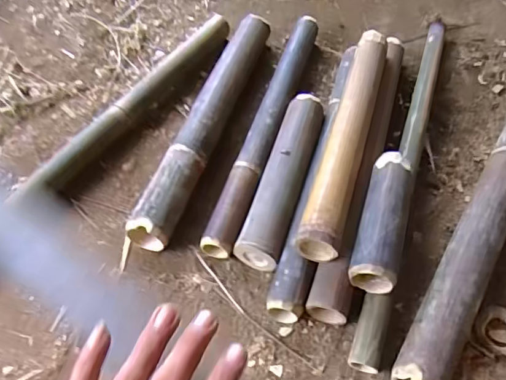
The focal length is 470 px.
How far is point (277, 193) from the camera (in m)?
0.726
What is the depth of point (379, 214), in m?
0.637
